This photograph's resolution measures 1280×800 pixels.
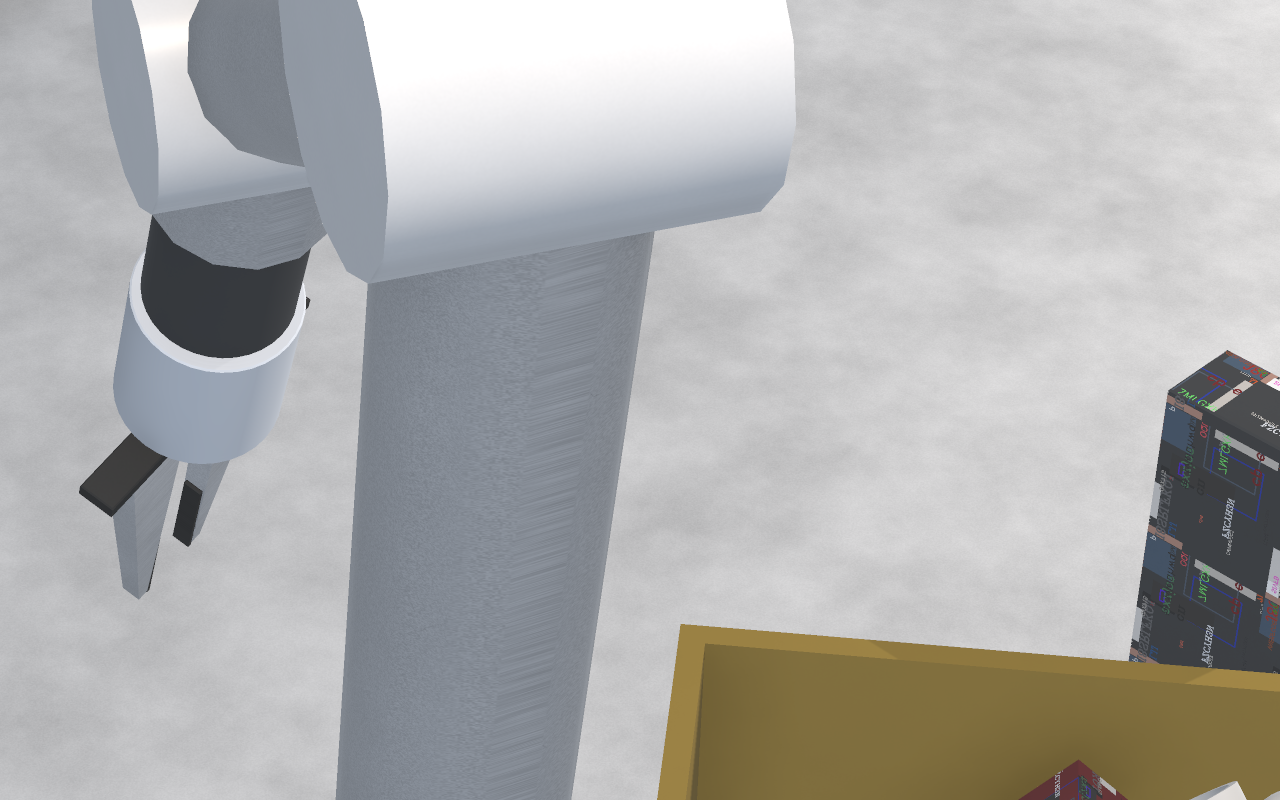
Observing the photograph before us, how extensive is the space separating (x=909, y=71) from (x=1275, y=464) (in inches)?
22.96

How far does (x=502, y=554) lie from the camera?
2.632ft

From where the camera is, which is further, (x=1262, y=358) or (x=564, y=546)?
(x=1262, y=358)

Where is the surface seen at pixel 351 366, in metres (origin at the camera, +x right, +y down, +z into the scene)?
(-0.135, -0.016, 1.667)

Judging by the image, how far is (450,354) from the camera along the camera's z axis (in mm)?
756

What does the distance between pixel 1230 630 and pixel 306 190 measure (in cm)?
52.1

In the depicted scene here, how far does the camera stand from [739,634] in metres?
1.337

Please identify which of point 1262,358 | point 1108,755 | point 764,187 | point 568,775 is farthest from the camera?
point 1262,358

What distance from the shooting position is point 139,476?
1170 mm

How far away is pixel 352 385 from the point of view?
1.655 metres

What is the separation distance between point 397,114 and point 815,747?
710 mm

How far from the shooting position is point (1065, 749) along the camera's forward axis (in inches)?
53.00

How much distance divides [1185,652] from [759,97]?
30.28 inches

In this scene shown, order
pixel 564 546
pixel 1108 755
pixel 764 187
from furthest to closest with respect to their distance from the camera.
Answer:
1. pixel 1108 755
2. pixel 564 546
3. pixel 764 187

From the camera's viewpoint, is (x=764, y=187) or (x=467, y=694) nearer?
(x=764, y=187)

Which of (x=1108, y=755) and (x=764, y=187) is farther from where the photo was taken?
(x=1108, y=755)

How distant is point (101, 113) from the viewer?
1.837 metres

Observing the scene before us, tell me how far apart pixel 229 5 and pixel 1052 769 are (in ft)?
1.833

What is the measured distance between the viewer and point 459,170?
69.1 cm

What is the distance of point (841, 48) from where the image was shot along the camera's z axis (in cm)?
190.9

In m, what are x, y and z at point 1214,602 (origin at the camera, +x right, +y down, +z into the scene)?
(0.227, 0.080, 1.409)

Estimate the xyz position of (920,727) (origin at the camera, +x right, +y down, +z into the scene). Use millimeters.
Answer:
(106, 124, 1347)

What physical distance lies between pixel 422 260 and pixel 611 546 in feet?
2.824
